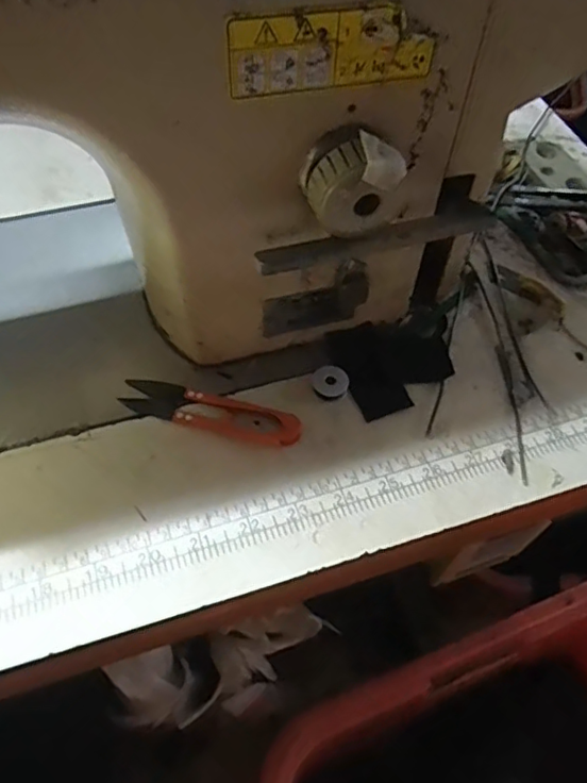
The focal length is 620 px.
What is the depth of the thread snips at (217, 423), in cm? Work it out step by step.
Opposite edges: (119, 398), (296, 442)
Actual size ~ 9.9 cm
Size in the image = sqrt((296 - 119)**2 + (442 - 398)**2) = 182 px
Depth = focal length * actual size / size in the image = 620 * 9.9 / 182 = 33.7 cm
